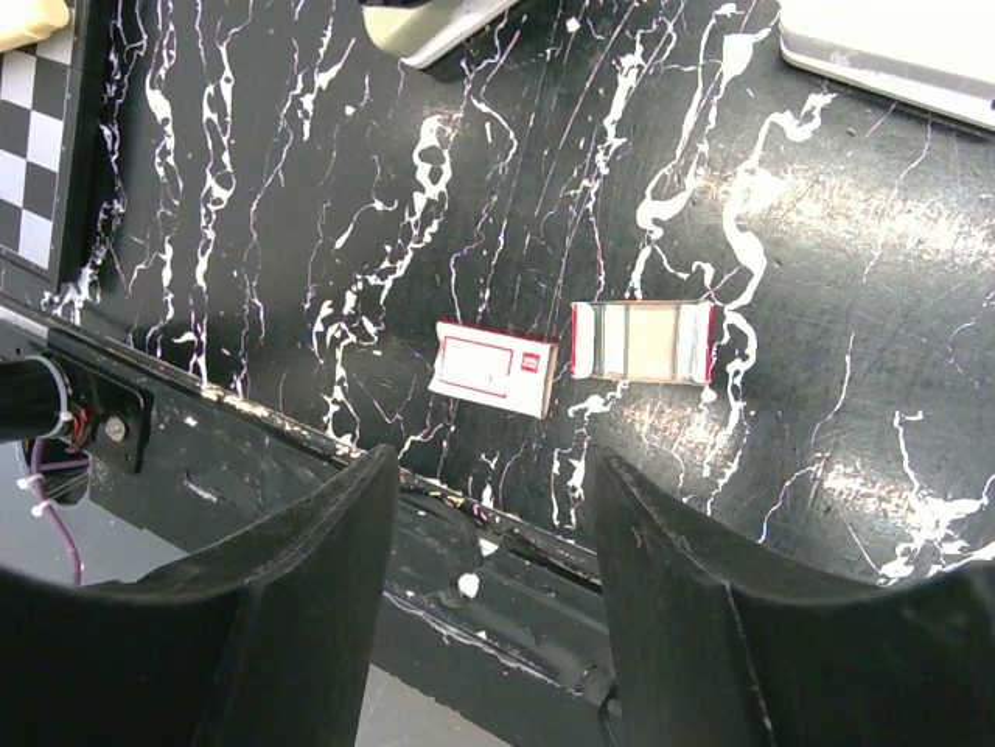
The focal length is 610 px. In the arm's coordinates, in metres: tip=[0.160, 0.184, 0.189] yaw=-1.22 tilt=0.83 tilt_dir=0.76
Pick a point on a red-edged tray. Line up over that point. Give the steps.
Red-edged tray: at (653, 343)
Going straight down, the gripper lands at: (634, 381)
Offset right in the picture ≈ 0.009 m
Offset up in the picture ≈ 0.019 m
Picture right, in the arm's axes = (cos(yaw), sin(yaw)) = (cos(-1.22), sin(-1.22)) = (0.344, -0.939)
Picture up, in the arm's axes = (-sin(yaw), cos(yaw)) = (0.939, 0.344)
Move = offset right × picture right + offset up × picture up = 0.009 × (0.344, -0.939) + 0.019 × (0.939, 0.344) = (0.021, -0.002) m
Goal = tip + move = (0.160, 0.184) + (0.021, -0.002) = (0.181, 0.182) m
Length of the move = √(0.021² + (-0.002)²) = 0.021 m
Lined up already (within 0.02 m)? 0.021 ≥ 0.02, so no
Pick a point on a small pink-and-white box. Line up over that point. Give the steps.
Small pink-and-white box: at (495, 369)
Going straight down, the gripper lands at: (634, 381)
Offset right in the picture ≈ -0.073 m
Offset up in the picture ≈ 0.003 m
Picture right, in the arm's axes = (cos(yaw), sin(yaw)) = (cos(-1.22), sin(-1.22)) = (0.344, -0.939)
Picture up, in the arm's axes = (-sin(yaw), cos(yaw)) = (0.939, 0.344)
Move = offset right × picture right + offset up × picture up = -0.073 × (0.344, -0.939) + 0.003 × (0.939, 0.344) = (-0.022, 0.070) m
Goal = tip + move = (0.160, 0.184) + (-0.022, 0.070) = (0.138, 0.254) m
Length of the move = √((-0.022)² + 0.070²) = 0.073 m
Lined up already (within 0.02 m)? 0.073 ≥ 0.02, so no
